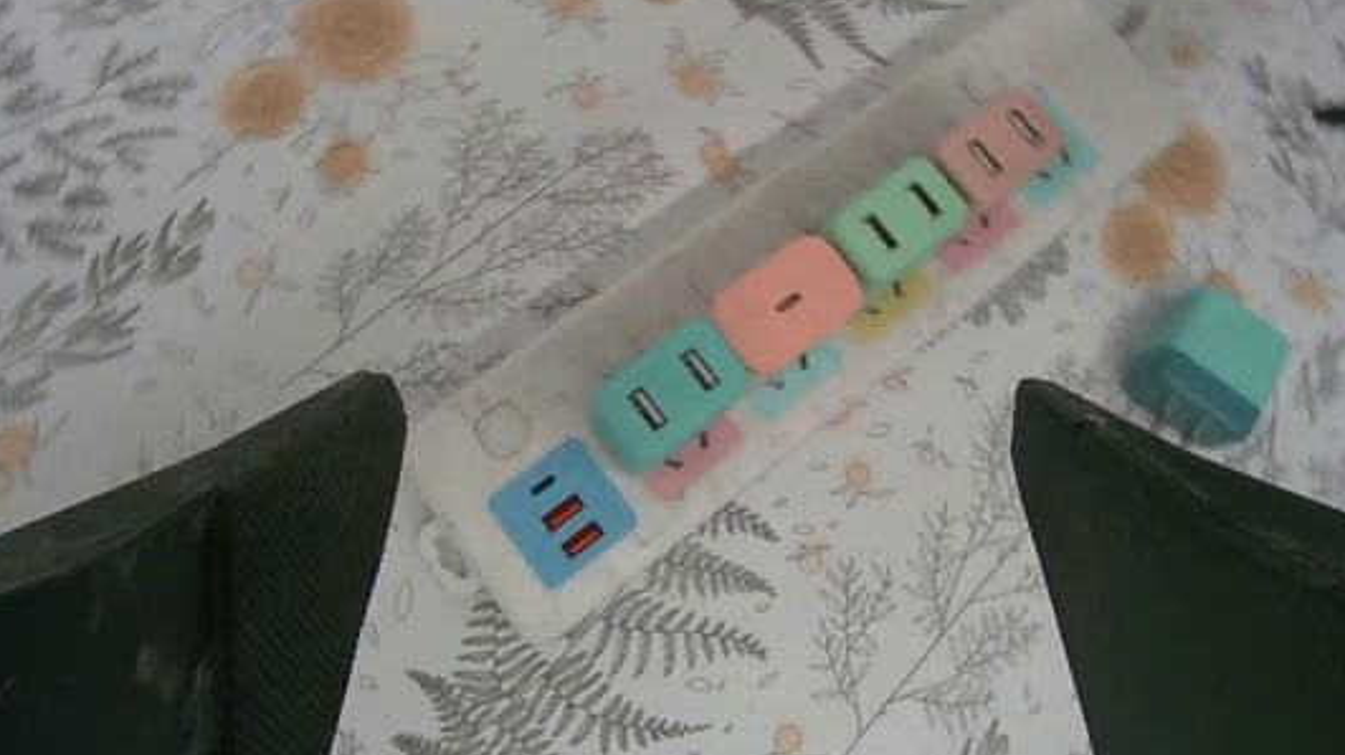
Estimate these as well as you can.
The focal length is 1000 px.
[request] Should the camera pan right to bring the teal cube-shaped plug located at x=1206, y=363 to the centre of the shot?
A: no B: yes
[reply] B
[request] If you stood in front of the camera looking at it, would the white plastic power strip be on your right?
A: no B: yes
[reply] A
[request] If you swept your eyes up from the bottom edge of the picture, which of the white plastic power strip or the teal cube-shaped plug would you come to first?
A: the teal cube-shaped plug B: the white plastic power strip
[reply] A
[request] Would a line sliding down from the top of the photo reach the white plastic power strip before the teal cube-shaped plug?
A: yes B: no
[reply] A
